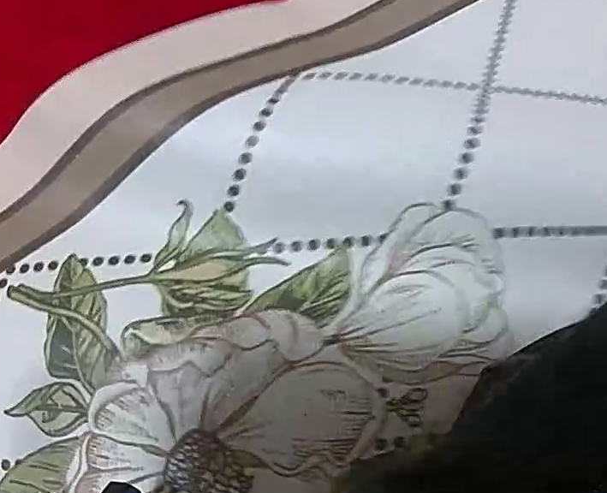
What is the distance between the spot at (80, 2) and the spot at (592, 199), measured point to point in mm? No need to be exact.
approximately 187mm
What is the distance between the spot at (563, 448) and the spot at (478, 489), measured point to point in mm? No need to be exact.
approximately 21mm
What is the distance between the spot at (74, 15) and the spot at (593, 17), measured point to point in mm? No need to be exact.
approximately 188mm
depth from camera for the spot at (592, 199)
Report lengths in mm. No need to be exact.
approximately 135mm
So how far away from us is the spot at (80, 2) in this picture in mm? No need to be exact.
approximately 170mm
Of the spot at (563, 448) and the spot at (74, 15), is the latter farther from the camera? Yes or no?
yes
